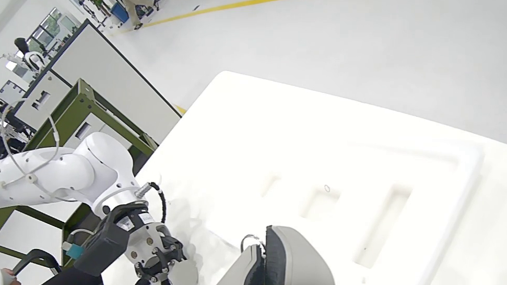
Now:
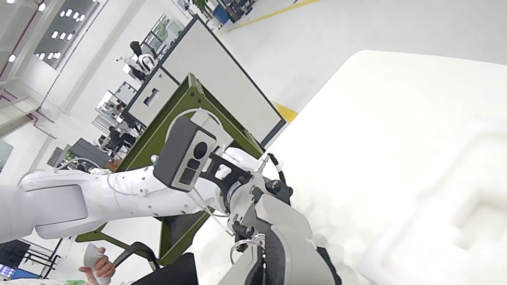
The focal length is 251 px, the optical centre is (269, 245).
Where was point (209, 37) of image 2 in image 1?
[102, 42]
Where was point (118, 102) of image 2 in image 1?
[1, 103]
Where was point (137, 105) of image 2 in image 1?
[24, 108]
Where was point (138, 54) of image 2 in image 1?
[24, 51]
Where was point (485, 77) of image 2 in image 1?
[293, 98]
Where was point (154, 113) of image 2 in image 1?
[44, 117]
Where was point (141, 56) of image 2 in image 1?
[28, 53]
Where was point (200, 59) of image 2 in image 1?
[93, 64]
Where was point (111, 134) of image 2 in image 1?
out of view
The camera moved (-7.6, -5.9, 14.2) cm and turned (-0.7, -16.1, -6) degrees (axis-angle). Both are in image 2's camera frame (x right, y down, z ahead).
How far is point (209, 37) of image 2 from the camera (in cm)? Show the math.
Same point in image 1: (102, 42)
Lens distortion: too large to triangulate
Depth ≈ 147.6 cm
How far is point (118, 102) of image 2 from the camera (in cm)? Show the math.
Same point in image 1: (1, 103)
Lens distortion: too large to triangulate
Depth ≈ 491.9 cm
